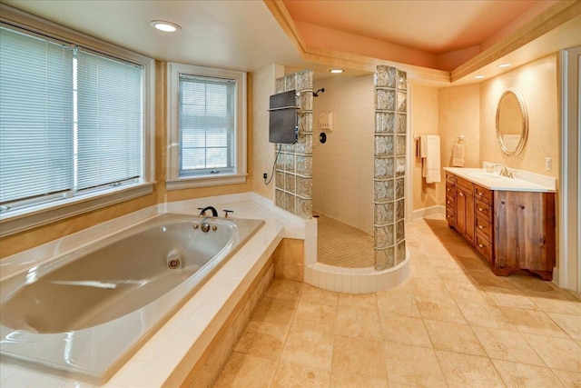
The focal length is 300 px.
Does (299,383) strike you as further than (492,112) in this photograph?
No

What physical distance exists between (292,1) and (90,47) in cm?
197

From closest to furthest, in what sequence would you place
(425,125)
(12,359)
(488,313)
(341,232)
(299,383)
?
1. (12,359)
2. (299,383)
3. (488,313)
4. (341,232)
5. (425,125)

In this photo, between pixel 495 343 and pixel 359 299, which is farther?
pixel 359 299

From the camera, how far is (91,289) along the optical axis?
2100 millimetres

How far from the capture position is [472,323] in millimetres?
2258

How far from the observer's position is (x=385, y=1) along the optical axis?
3.12 metres

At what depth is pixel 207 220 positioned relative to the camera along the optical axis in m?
2.83

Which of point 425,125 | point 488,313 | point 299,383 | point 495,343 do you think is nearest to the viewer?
point 299,383

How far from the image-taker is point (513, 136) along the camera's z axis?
12.1 ft

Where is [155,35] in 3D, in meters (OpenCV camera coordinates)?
(-1.04, -1.22, 2.32)

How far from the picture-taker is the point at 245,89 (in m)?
3.52

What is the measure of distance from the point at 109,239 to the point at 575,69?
4.16 meters

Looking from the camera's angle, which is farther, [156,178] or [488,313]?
[156,178]

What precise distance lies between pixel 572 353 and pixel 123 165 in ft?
11.9

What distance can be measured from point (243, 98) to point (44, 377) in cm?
304

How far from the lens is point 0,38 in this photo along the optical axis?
1717mm

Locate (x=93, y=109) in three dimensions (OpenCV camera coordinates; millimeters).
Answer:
(-1536, -660, 2359)

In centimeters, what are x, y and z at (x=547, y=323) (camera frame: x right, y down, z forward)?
(191, 96, 224)

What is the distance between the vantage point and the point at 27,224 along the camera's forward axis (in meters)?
1.86

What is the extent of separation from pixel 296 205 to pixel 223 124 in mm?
1351

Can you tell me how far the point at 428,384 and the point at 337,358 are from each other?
1.72 ft

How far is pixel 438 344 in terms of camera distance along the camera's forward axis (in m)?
2.02
